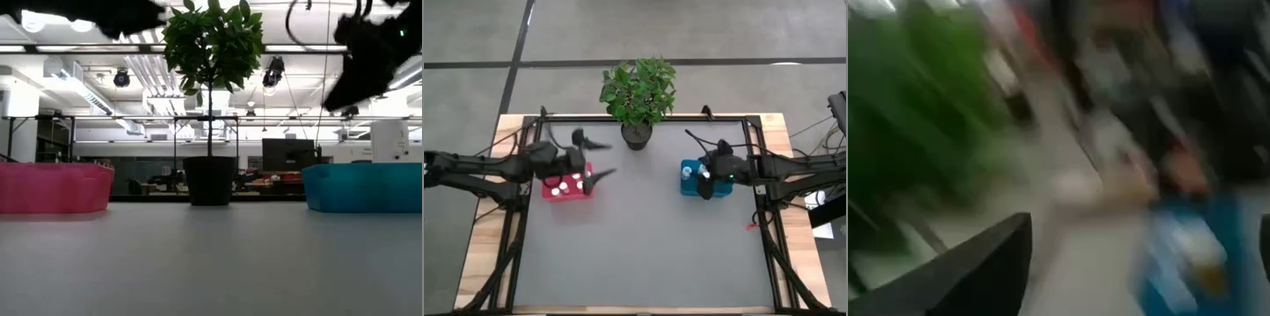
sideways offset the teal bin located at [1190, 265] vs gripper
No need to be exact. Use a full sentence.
To be in line with the teal bin located at [1190, 265], the fingertips should slide 9 centimetres to the right.
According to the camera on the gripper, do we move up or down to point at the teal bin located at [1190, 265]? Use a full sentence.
For the jaws to point directly at the teal bin located at [1190, 265], the camera frame direction is down.
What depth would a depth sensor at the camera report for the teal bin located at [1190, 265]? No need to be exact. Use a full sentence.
The teal bin located at [1190, 265] sits 50 centimetres from the camera.
